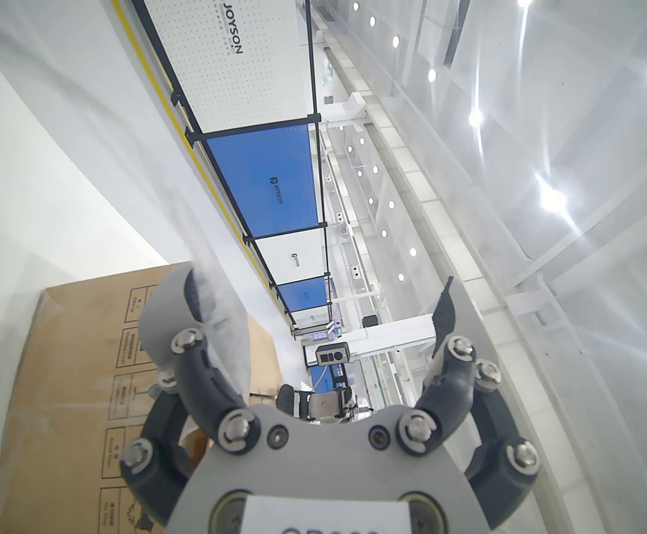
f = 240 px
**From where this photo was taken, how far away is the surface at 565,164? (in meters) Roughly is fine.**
Roughly 3.34 m from the viewpoint.

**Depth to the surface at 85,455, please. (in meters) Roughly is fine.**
0.15 m, roughly.

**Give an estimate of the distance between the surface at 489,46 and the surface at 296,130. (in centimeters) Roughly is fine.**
Just about 424 cm.

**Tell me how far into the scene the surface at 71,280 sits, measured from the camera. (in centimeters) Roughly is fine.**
Roughly 26 cm.

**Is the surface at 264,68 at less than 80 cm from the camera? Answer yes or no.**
No

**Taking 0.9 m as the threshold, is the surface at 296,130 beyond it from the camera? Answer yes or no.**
Yes

